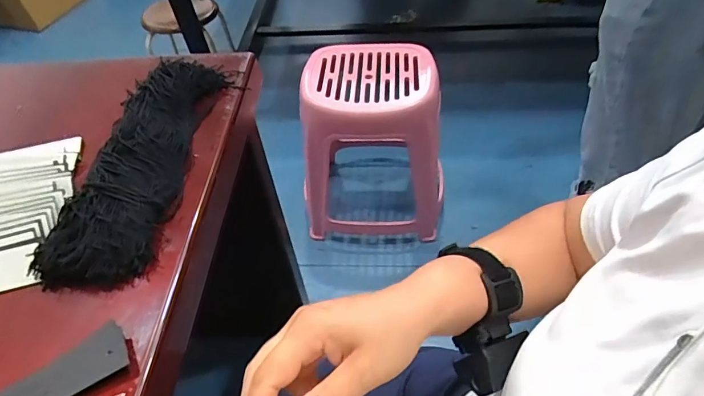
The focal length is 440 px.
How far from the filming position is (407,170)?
1410mm

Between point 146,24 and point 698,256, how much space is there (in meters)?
1.852

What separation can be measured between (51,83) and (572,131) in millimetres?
1394

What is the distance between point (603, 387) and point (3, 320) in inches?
16.33

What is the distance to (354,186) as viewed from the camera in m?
1.366

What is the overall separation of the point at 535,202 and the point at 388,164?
463 millimetres

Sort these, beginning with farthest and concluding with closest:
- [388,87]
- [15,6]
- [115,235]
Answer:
[15,6]
[388,87]
[115,235]

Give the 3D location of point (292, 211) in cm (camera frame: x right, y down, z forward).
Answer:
(-18.9, 4.3, 140.3)

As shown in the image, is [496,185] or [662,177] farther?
[496,185]

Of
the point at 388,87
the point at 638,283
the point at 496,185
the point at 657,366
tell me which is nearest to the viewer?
the point at 657,366

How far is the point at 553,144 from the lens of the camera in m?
1.448

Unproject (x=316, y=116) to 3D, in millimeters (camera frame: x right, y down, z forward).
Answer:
(-75, -175, 944)

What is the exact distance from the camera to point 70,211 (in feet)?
1.223

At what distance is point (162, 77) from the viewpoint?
49.2 cm

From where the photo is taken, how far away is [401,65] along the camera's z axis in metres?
1.070

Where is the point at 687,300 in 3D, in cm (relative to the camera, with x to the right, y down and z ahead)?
(16.3, 5.0, 21.4)

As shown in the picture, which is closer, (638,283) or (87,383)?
(638,283)

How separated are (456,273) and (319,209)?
0.846m

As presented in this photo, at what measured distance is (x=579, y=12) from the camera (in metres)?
1.977

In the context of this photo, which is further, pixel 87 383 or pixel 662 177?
pixel 87 383

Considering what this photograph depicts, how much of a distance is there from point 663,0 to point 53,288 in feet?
2.574

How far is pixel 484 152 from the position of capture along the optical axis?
4.736ft

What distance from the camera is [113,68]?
1.928 ft
